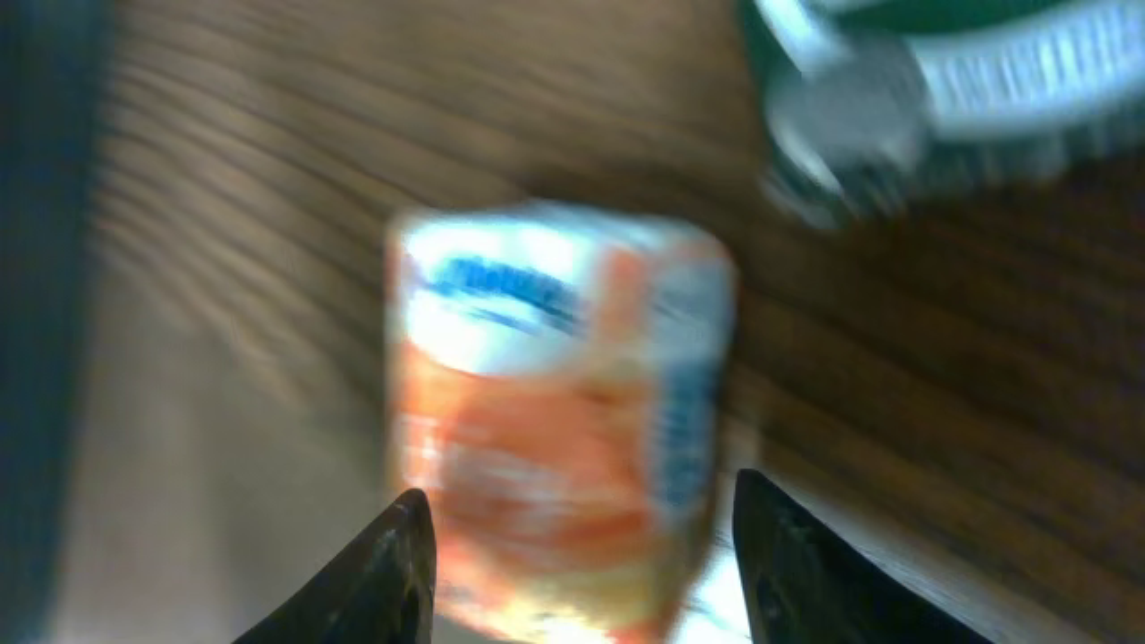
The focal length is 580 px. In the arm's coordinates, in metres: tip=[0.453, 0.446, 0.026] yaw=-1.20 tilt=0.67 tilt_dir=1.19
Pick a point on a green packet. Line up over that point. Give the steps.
Green packet: at (940, 97)
Going straight down, the gripper lands at: (565, 532)
Offset right in the picture ~ 0.052 m
Offset up in the picture ~ 0.062 m
Picture right, in the arm's axes = (cos(yaw), sin(yaw)) = (cos(-1.20), sin(-1.20)) = (0.362, -0.932)
Picture up, in the arm's axes = (-sin(yaw), cos(yaw)) = (0.932, 0.362)
Move = offset right * picture right + offset up * picture up = 0.052 * (0.362, -0.932) + 0.062 * (0.932, 0.362) = (0.077, -0.026) m
Target = tip + move = (0.453, 0.446) + (0.077, -0.026) = (0.530, 0.420) m
Distance to move = sqrt(0.077**2 + (-0.026)**2) = 0.081 m
Lined up before the move (within 0.02 m)? 0.081 >= 0.02, so no
